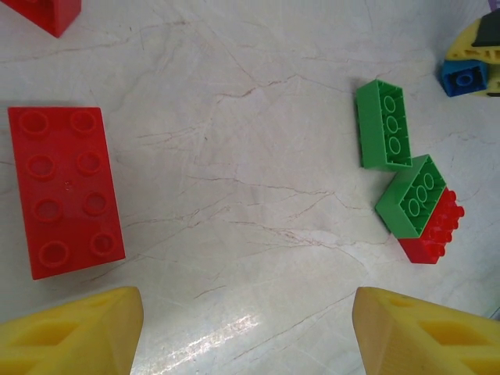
In the image, should the blue lego seen at x=462, y=77 move up or down to reach the green brick seen at x=405, y=207? Return JSON.

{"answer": "down"}

Which side of the image should the blue lego seen at x=462, y=77 move toward to become horizontally centred? Return JSON.

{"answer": "left"}

Looking across the image horizontally, which side of the green brick seen at x=405, y=207 are the gripper fingers on? Return JSON.

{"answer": "left"}

